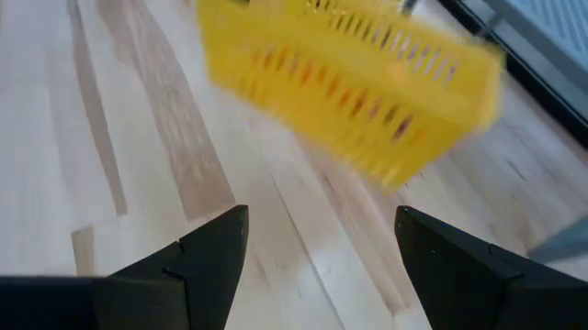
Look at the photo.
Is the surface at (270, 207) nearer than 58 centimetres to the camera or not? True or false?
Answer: true
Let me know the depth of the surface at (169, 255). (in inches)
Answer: about 2.6 inches
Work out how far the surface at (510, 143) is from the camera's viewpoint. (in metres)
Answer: about 0.401 metres
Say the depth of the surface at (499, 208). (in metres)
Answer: about 0.342 metres
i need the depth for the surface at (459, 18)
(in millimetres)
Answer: about 533 millimetres
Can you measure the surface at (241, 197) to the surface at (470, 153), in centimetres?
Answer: about 29.2 centimetres
